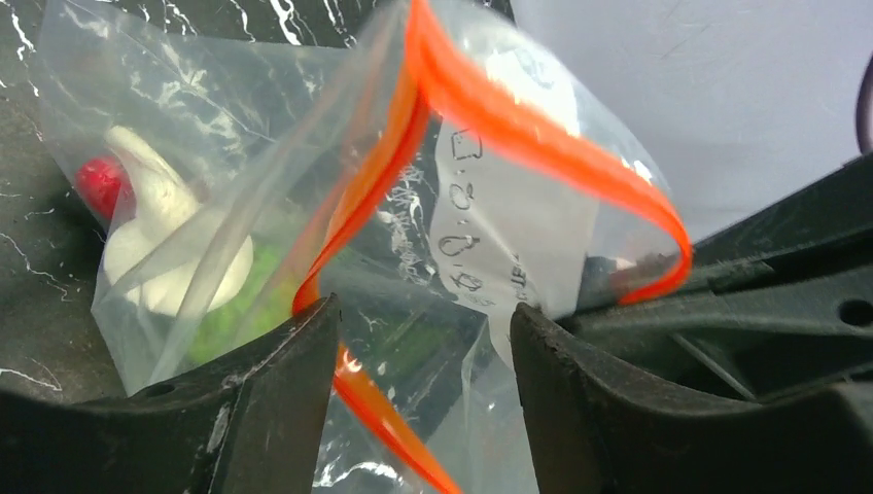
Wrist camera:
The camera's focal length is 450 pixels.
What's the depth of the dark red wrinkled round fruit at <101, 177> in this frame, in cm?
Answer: Around 25 centimetres.
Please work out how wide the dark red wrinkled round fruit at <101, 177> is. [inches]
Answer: Around 1 inch.
